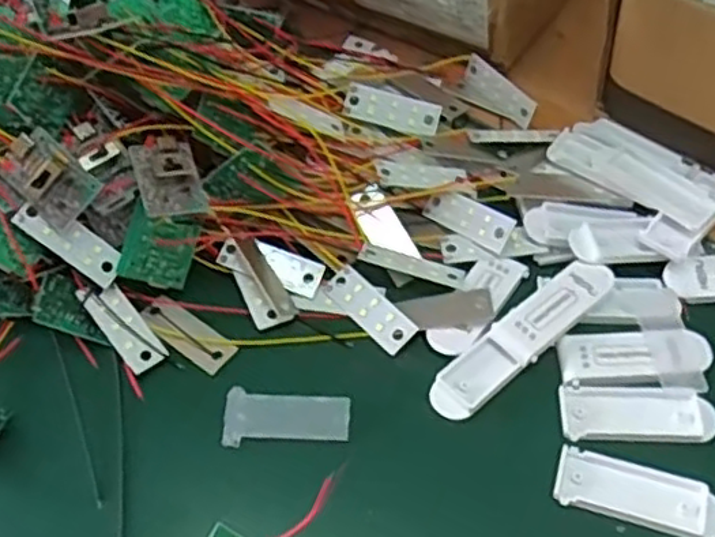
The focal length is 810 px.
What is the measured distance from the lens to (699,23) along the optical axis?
0.321 m

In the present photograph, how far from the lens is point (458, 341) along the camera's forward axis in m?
0.327

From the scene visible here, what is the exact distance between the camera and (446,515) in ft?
0.963

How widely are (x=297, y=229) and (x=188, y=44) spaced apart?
9.3cm

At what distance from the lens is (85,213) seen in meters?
0.337

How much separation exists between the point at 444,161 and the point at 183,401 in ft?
0.534

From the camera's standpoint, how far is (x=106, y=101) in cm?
34.1

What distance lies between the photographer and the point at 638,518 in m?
0.284

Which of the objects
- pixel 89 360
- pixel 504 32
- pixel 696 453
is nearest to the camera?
pixel 696 453

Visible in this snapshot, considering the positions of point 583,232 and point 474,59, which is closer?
point 583,232

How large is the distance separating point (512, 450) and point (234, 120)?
0.591 ft

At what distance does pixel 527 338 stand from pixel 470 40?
0.173m

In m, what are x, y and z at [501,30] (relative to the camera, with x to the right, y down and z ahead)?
(0.072, -0.118, 0.402)

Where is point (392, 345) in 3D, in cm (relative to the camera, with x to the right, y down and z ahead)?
(1.4, 3.1, 33.2)

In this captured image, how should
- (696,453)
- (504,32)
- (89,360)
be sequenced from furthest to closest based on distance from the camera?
(504,32), (89,360), (696,453)

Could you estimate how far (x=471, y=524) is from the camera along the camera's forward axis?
291 mm

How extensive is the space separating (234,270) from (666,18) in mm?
207

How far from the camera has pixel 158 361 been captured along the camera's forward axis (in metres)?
0.332

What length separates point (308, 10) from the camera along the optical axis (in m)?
0.463

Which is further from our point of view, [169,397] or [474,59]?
[474,59]

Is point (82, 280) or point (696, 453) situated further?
point (82, 280)

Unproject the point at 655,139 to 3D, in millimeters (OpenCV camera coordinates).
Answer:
(142, -61, 386)

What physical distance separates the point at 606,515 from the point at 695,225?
0.129 metres
